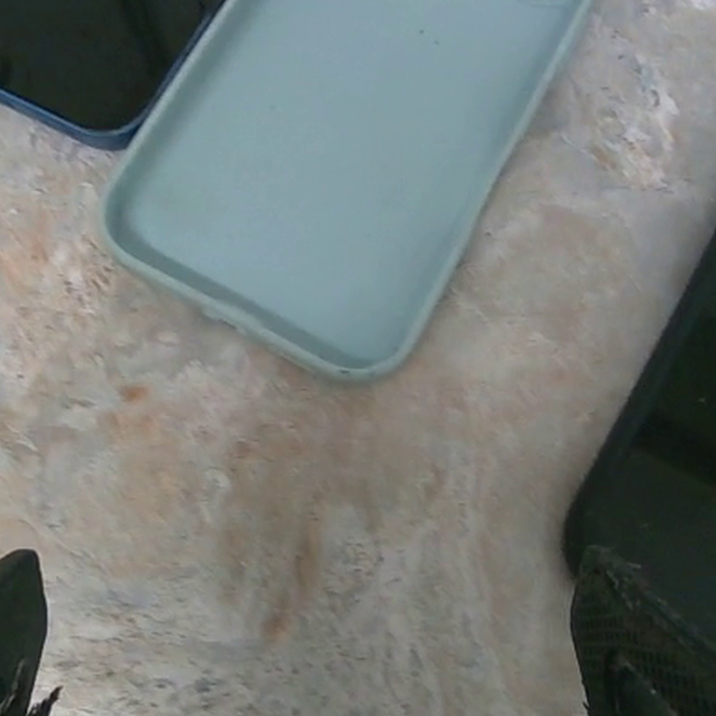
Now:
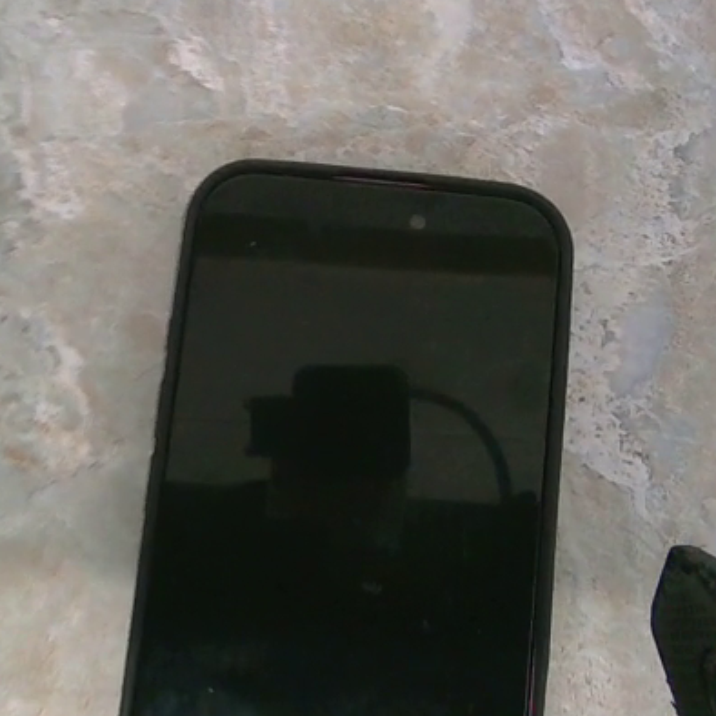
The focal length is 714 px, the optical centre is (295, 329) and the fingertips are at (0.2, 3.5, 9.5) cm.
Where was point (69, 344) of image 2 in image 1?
[670, 95]
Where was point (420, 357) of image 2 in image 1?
out of view
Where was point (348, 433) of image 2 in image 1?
out of view
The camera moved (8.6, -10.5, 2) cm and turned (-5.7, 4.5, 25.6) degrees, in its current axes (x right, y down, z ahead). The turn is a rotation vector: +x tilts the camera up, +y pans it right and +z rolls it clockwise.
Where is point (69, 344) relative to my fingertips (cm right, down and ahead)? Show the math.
In image 1: (670, 95)
Lens distortion: small
Without the rotation = (670, 95) rotated by (5.7, -4.5, -25.6) degrees = (465, -107)
Shift in y = -107 − 344 = -451 px
Pixels from centre = -107 − 329 = -436 px
Depth = (focal length × move down − pixels from centre × move ahead) / shift = (714 × (-10.5) − (-436) × 2) / (-451) = (-7497 − (-872)) / (-451) = -6625 / (-451) = 14.7 cm
Right of the camera = (x − centre x) × depth / focal length = (69 − 295) × 14.7 / 714 = -4.7 cm
Down from the camera = (y − centre y) × depth / focal length = (344 − 329) × 14.7 / 714 = 0.3 cm
From the fingertips = (right, down, depth) − fingertips = (-4.7, 0.3, 14.7) − (0.2, 3.5, 9.5) = (-4.9, -3.2, 5.2) cm
Between the fingers? no
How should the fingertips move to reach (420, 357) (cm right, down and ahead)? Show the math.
In image 1: out of view, so can't triangulate
Depth by eye ≈ 13.1 cm
Right of the camera = (x − centre x) × depth / focal length = (420 − 295) × 13.1 / 714 = 2.3 cm
Down from the camera = (y − centre y) × depth / focal length = (357 − 329) × 13.1 / 714 = 0.5 cm
From the fingertips = (right, down, depth) − fingertips = (2.3, 0.5, 13.1) − (0.2, 3.5, 9.5) = (2.1, -3.0, 3.6) cm
Between the fingers? no
